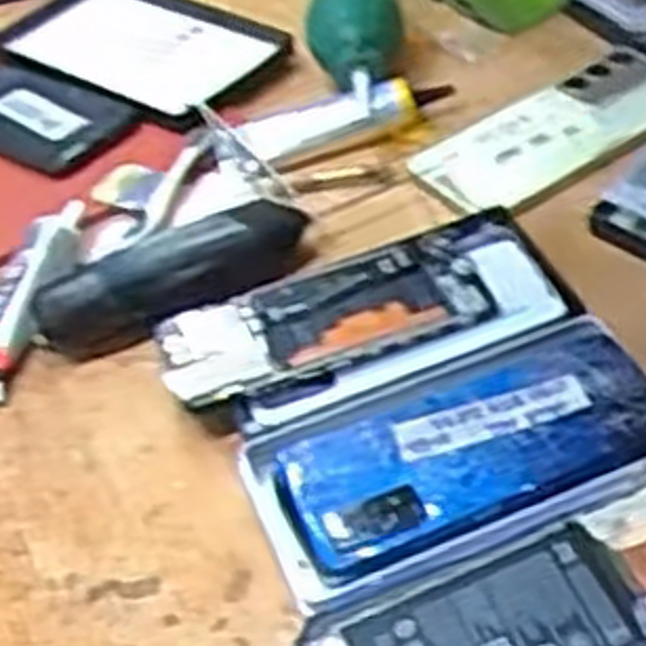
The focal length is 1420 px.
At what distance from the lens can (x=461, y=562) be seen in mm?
547

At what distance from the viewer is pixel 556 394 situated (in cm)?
60.3

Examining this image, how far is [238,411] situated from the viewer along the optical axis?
25.26 inches

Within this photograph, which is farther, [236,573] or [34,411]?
[34,411]

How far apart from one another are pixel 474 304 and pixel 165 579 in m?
0.192

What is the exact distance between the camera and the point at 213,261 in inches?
27.59

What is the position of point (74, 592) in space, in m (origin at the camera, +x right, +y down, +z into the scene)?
(-0.100, 0.109, 0.591)

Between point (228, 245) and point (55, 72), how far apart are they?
0.736 feet

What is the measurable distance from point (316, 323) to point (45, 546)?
0.156m

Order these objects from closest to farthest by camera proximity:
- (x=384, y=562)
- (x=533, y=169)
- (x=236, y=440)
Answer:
1. (x=384, y=562)
2. (x=236, y=440)
3. (x=533, y=169)

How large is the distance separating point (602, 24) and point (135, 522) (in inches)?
16.37

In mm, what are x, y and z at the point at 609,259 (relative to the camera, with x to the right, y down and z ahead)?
(142, -31, 696)

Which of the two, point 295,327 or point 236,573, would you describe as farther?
point 295,327

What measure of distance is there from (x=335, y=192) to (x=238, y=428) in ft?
0.570

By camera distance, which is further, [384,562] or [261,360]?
[261,360]

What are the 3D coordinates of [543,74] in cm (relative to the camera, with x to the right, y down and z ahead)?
(12.7, -14.3, 80.8)

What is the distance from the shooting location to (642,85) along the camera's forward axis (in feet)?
2.581

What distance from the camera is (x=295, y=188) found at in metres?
0.766

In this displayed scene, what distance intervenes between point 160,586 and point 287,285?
0.165 m

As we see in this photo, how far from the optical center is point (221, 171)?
2.584 feet

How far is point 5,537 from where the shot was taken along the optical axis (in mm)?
619

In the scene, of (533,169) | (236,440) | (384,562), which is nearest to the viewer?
(384,562)

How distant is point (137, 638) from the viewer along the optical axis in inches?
22.35
